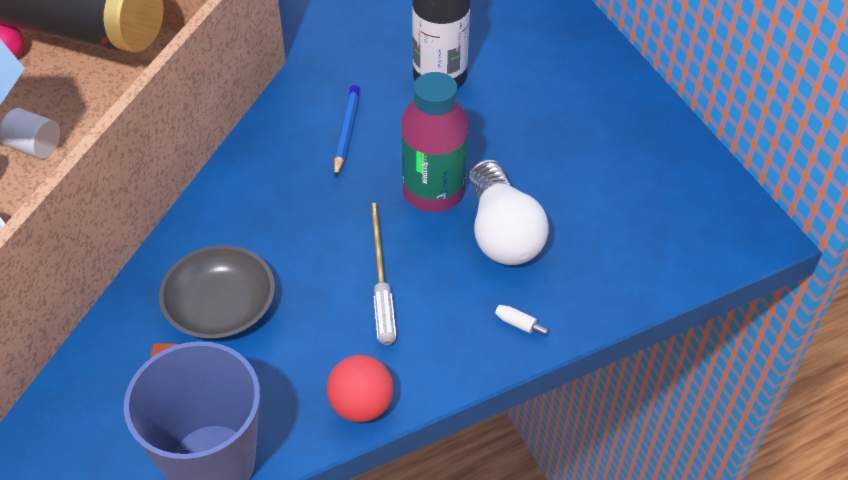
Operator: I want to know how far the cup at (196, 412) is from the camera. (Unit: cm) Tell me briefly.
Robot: Depth: 71.3 cm.
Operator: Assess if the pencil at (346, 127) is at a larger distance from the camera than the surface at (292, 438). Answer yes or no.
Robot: yes
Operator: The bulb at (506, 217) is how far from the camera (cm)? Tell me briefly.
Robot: The depth is 77.6 cm.
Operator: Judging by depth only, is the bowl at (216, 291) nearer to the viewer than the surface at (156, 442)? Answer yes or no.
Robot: no
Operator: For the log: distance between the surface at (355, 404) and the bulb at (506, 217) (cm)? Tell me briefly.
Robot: It comes to 17.2 cm.
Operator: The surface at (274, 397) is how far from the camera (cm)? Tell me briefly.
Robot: About 74.4 cm.
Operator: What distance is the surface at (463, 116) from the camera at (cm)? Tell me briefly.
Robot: Roughly 79.5 cm.
